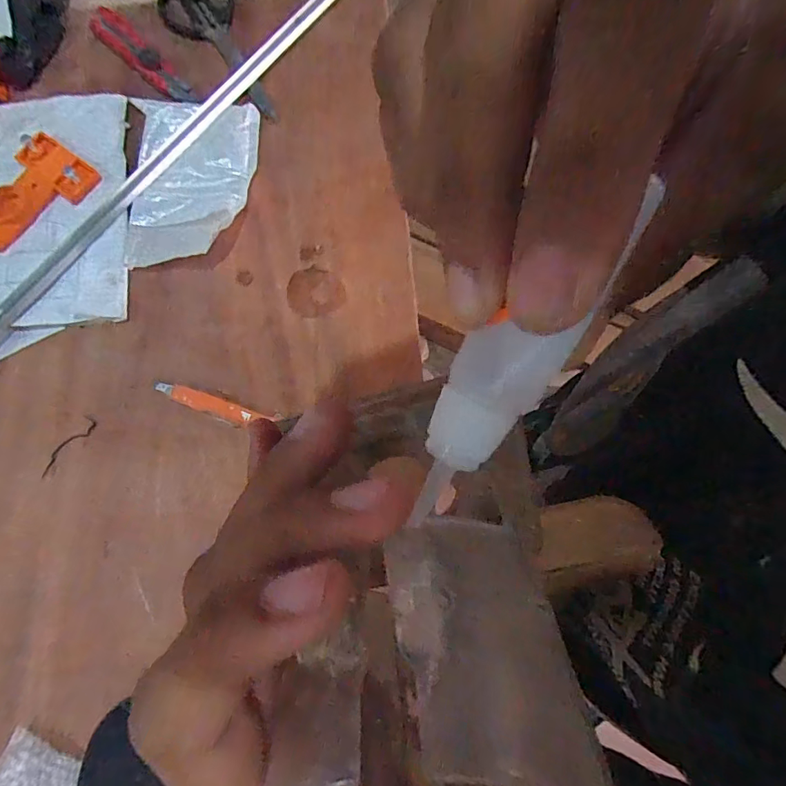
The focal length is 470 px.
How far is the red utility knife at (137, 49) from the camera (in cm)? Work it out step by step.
Opposite edges: (94, 12), (195, 103)
Actual size across the line of sight ≈ 13.9 cm
Size in pixels = √((195 - 94)² + (103 - 12)²) = 136 px
Depth = focal length × actual size / size in pixels = 470 × 13.9 / 136 = 48.0 cm
